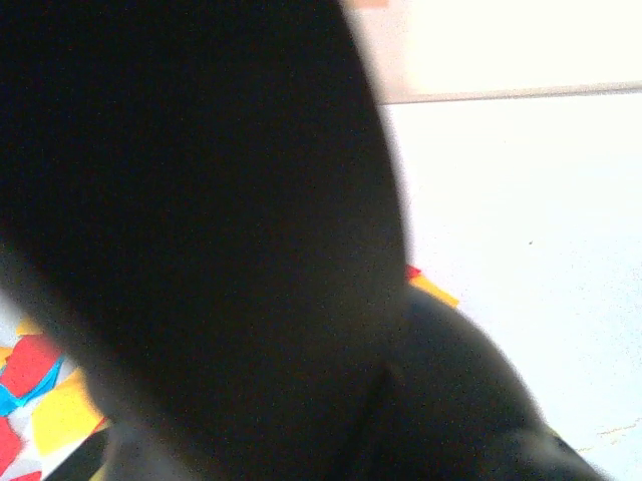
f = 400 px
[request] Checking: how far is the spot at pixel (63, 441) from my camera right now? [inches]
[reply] 12.5 in
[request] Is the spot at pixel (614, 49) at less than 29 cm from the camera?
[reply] no
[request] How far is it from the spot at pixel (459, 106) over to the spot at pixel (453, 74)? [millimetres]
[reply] 43 mm
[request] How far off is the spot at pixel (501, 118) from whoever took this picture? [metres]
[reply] 0.466 m
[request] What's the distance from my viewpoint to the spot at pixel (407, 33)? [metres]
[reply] 0.466 m
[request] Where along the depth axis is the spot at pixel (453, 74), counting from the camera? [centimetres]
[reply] 49.7 cm
